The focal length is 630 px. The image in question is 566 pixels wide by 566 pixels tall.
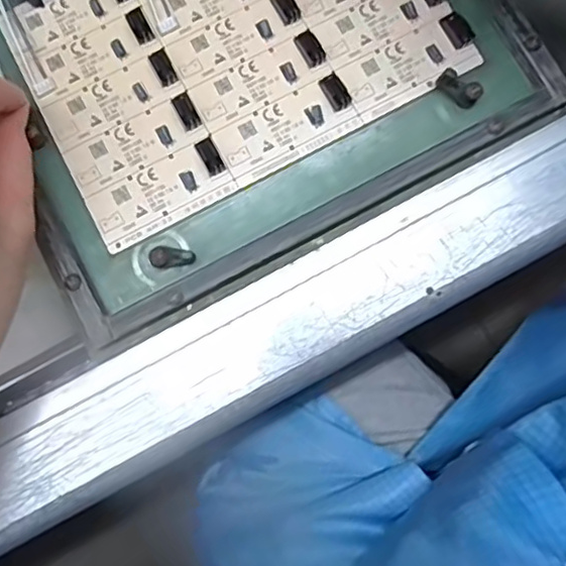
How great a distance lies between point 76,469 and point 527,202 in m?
0.22

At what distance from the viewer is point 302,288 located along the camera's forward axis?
276 mm

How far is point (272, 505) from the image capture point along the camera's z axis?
488 mm

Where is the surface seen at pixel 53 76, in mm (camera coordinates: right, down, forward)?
(-109, -98, 284)

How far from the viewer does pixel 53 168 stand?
0.28 meters

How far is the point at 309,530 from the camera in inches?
18.30

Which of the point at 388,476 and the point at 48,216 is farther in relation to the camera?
the point at 388,476

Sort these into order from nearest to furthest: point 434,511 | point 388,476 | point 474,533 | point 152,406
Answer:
point 152,406
point 474,533
point 434,511
point 388,476

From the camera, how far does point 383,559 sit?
1.119 feet

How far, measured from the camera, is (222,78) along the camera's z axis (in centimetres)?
28.8

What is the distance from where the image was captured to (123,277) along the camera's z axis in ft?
0.93

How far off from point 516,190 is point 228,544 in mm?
361

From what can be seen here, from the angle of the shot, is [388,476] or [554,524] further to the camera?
[388,476]

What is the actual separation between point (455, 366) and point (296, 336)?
852 millimetres

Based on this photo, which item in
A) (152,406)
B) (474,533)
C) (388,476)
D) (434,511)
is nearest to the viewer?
(152,406)

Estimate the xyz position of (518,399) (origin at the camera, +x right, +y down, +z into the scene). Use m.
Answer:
(0.180, 0.087, 0.521)

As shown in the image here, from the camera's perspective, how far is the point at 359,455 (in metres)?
0.47

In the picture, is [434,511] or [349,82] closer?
[349,82]

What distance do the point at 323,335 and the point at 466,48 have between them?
0.15 m

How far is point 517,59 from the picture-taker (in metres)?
0.29

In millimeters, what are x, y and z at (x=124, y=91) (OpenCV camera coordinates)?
(-75, -90, 285)

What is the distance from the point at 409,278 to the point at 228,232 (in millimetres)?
81

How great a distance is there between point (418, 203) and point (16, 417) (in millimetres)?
199
